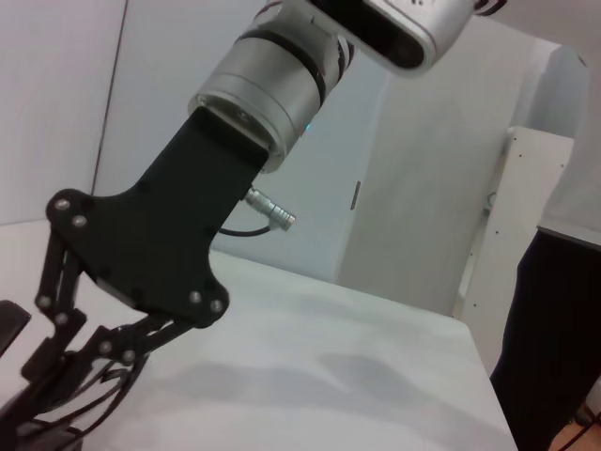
- point (x=223, y=427) depth from viewpoint: 37.7 cm
- distance camera to point (x=245, y=221): 86.9 cm
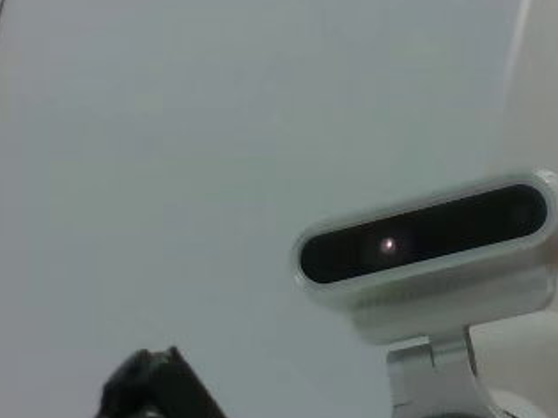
- point (x=472, y=112) depth from viewpoint: 78.8 cm
- distance camera to point (x=528, y=112): 191.9 cm
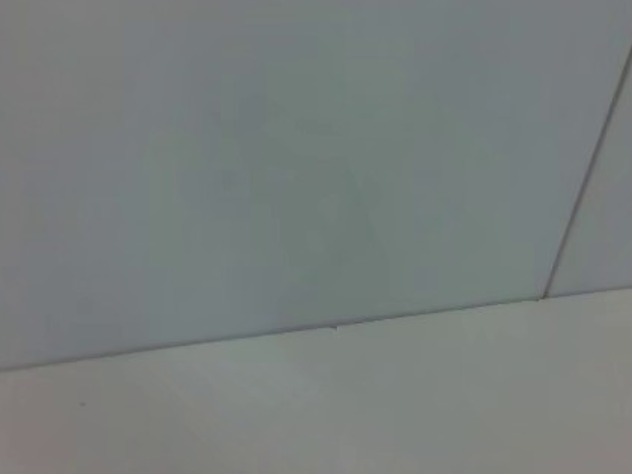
- the wall seen at (x=211, y=107) depth from viewpoint: 34.1 cm
- distance camera to point (x=513, y=106): 42.3 cm
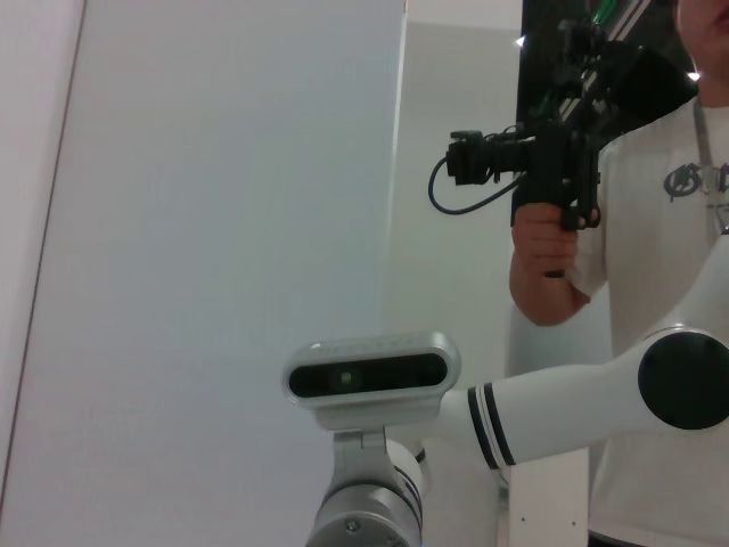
- point (x=137, y=185) depth from viewpoint: 79.9 cm
- distance camera to the person seen at (x=661, y=228): 97.2 cm
